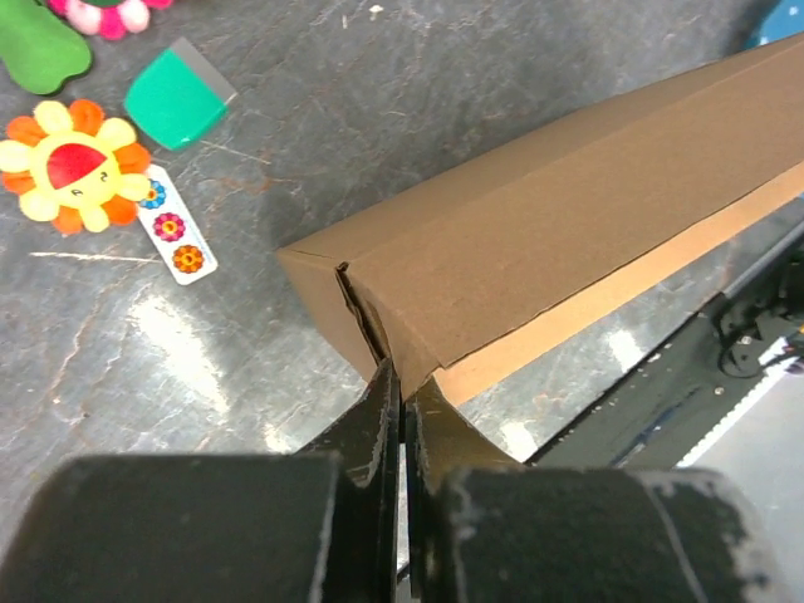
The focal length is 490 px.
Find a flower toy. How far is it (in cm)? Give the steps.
Position in the image: (73, 163)
Edges: (72, 105), (77, 231)
Size in pixels = √((77 - 72)² + (231 - 105)²) = 126 px
Physical size ≈ 6.7 cm
Depth = focal length · physical size / size in pixels = 490 · 6.7 / 126 = 26.1 cm
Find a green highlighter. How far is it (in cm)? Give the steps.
Position in the image: (180, 97)
Edges: (145, 131), (211, 65)
Size in pixels = √((211 - 145)² + (131 - 65)²) = 93 px
Physical size ≈ 5.1 cm
Depth = focal length · physical size / size in pixels = 490 · 5.1 / 93 = 26.9 cm
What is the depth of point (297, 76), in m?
0.308
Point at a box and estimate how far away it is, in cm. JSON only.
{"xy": [374, 275], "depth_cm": 13.7}
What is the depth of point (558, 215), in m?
0.147
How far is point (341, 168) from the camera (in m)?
0.326
